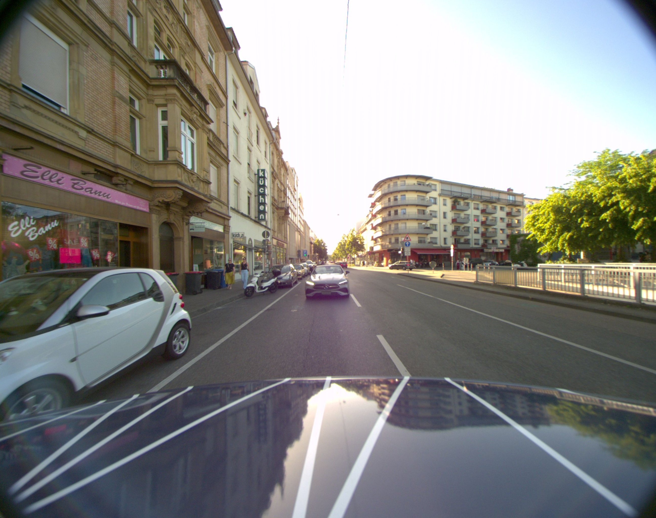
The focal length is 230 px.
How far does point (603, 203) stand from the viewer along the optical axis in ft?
49.4

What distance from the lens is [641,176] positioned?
14.0 meters

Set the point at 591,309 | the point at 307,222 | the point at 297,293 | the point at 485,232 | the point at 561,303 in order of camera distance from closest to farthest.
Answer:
the point at 591,309 → the point at 561,303 → the point at 297,293 → the point at 485,232 → the point at 307,222

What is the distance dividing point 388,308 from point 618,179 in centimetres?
1900

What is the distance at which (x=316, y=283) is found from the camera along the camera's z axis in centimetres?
939

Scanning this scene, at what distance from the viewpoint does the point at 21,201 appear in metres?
5.06

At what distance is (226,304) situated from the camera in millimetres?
9510

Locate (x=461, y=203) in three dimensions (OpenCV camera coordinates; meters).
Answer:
(29.72, -12.92, 51.70)

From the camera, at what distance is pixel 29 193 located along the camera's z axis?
5203 mm

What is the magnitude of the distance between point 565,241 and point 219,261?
24149mm

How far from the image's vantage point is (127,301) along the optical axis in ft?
10.8

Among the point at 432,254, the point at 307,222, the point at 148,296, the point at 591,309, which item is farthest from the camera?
the point at 307,222

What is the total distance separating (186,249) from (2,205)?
6.06 m

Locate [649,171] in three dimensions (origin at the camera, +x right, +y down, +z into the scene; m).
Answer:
(19.30, -5.42, 13.90)

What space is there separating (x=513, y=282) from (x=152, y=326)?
524 inches

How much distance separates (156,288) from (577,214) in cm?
2469

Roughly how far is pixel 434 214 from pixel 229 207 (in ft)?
145

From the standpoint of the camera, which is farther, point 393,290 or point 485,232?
point 485,232

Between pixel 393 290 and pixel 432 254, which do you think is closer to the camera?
pixel 393 290

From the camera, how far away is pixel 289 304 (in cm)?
923

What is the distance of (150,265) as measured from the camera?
8.61m

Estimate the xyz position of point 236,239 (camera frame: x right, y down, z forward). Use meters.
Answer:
(-6.47, -1.52, 15.97)

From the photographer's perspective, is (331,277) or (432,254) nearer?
(331,277)
